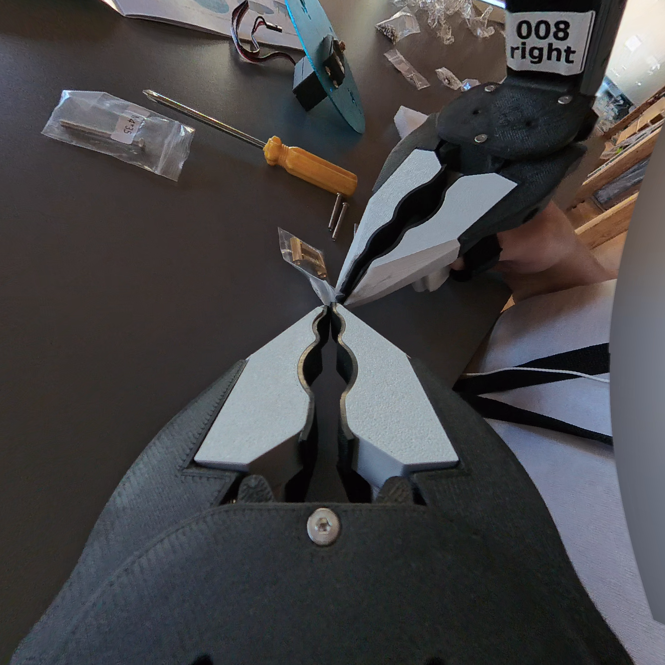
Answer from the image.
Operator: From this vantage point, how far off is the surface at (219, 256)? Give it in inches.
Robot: 6.2
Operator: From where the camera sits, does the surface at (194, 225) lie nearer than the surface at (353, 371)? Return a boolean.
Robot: False
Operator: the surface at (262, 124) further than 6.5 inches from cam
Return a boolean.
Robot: True
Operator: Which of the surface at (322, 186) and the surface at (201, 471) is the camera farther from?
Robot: surface at (322, 186)
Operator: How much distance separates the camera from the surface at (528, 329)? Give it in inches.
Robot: 8.5
